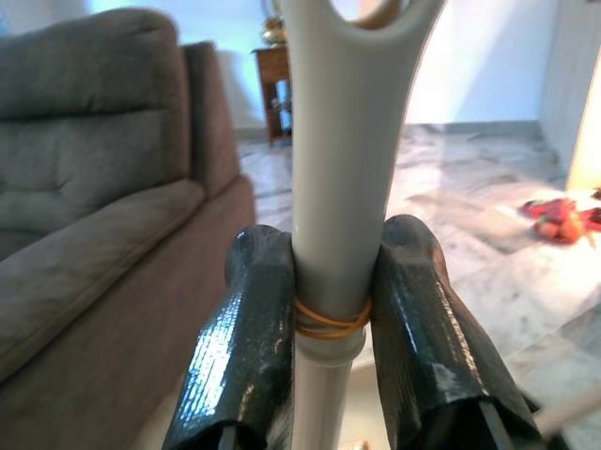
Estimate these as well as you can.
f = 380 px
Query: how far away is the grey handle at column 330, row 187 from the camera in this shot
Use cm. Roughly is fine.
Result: 7 cm
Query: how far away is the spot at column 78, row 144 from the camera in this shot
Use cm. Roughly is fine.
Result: 93 cm
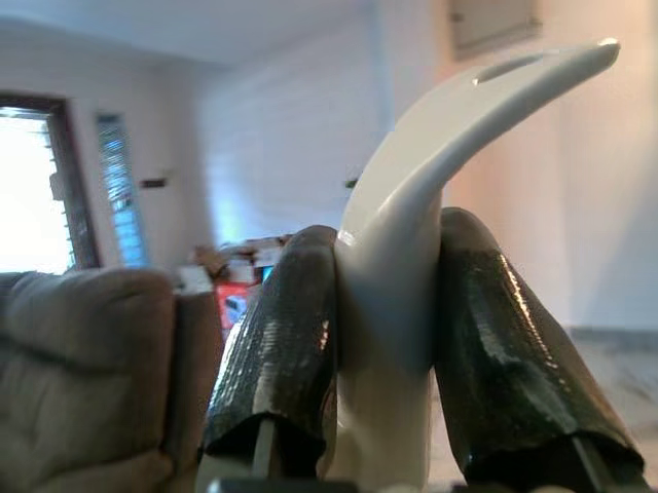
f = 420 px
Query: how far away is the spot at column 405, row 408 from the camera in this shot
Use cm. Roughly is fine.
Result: 8 cm
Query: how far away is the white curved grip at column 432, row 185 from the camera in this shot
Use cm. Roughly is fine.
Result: 7 cm
